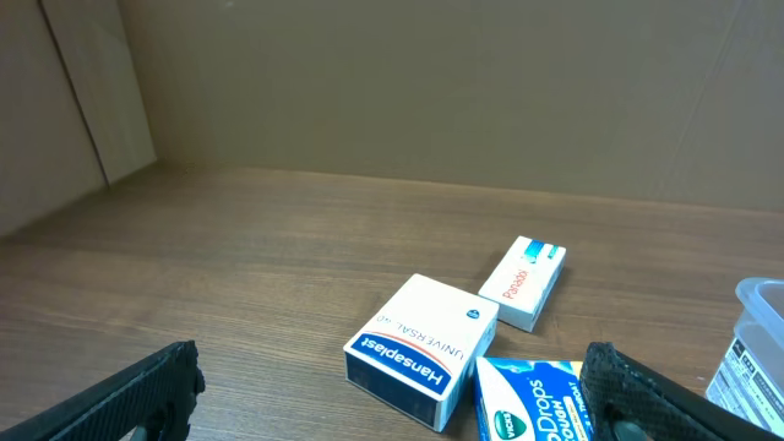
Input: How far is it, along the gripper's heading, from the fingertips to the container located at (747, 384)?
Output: 0.095 metres.
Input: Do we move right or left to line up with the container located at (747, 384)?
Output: Right.
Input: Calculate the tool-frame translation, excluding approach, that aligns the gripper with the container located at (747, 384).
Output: 0.207 metres to the right; 0.114 metres down.
